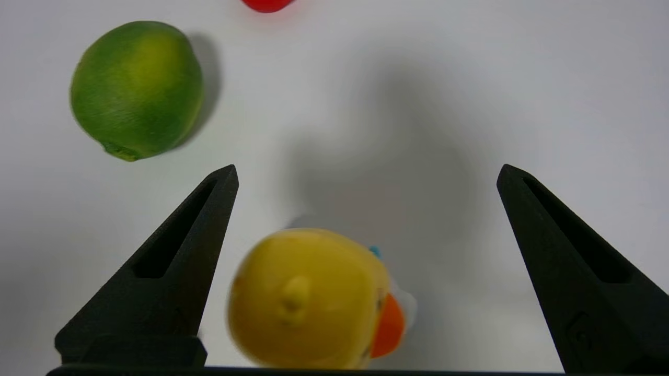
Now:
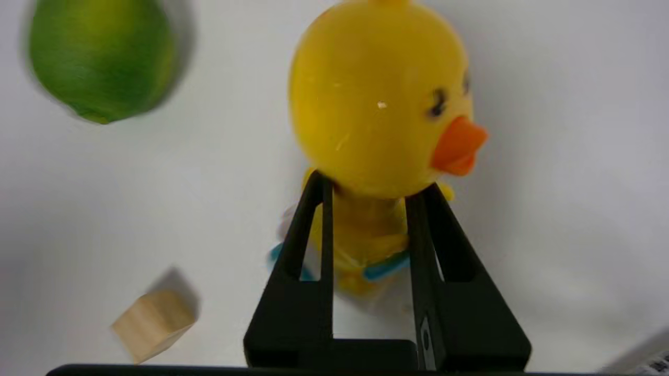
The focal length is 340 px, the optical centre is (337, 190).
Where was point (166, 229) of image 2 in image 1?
hidden
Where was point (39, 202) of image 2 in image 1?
[50, 226]
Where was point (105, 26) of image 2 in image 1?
[150, 79]
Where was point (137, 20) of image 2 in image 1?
[177, 74]
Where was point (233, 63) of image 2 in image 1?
[254, 116]
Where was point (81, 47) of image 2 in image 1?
[126, 96]
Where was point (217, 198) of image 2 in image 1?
[227, 238]
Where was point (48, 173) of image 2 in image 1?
[63, 199]
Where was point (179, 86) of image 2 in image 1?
[201, 131]
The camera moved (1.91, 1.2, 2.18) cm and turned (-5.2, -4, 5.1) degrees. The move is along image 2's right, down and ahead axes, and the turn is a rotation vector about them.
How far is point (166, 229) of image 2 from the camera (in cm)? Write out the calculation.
Match in image 1: hidden, so can't triangulate
Depth ≈ 20.5 cm
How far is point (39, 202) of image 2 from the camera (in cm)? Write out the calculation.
Match in image 1: (50, 226)
Lens distortion: small
Without the rotation = (50, 226) rotated by (5.2, 4, -5.1) degrees = (93, 217)
Parallax in x = 93 − 39 = 54 px
Pixels from centre = 93 − 337 = -244 px
Depth = (focal length × move right − pixels from centre × move ahead) ÷ parallax = (340 × 1.91 − (-244) × 2.18) ÷ 54 = (649.4 − (-531.92)) ÷ 54 = 1181.32 ÷ 54 = 21.9 cm
